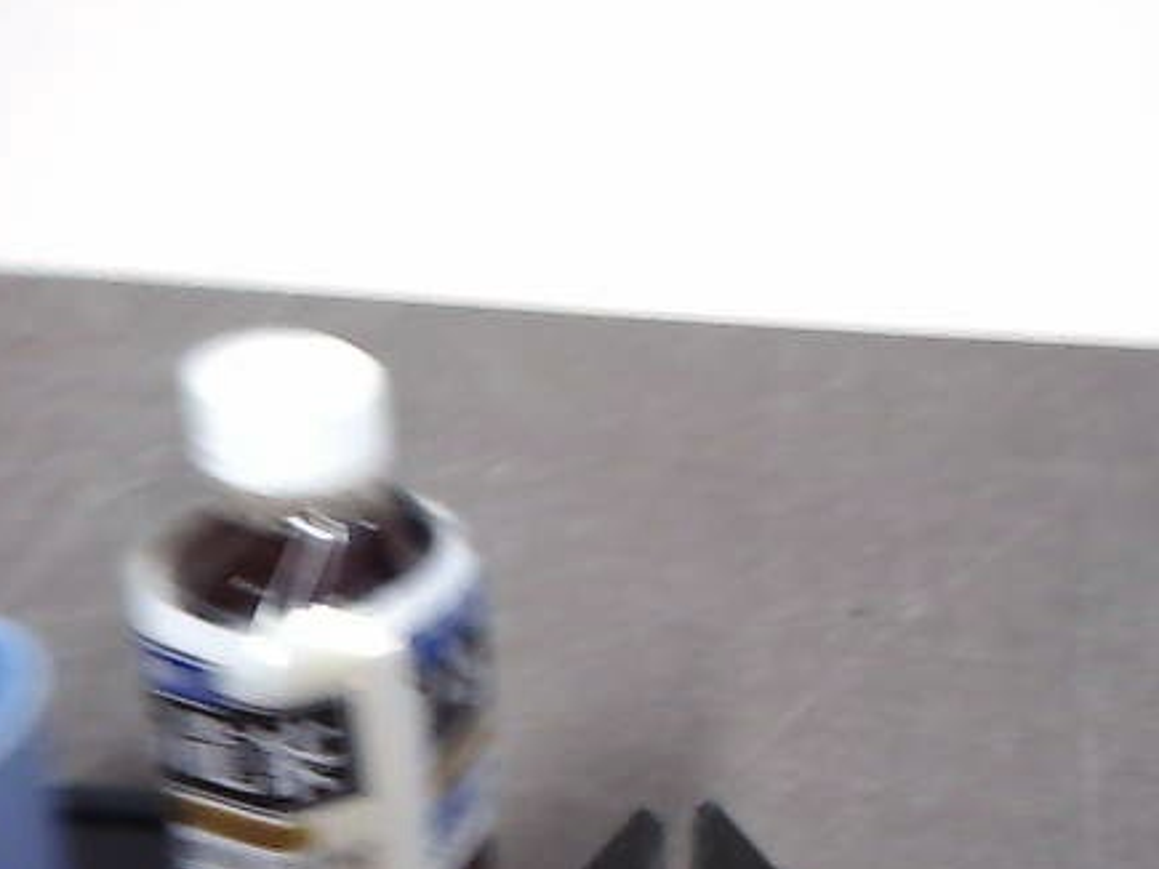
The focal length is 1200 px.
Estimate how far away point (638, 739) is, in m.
0.426
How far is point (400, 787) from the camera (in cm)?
22.5
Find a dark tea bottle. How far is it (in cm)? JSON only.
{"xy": [310, 622], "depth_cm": 20.3}
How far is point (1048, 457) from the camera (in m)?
0.611
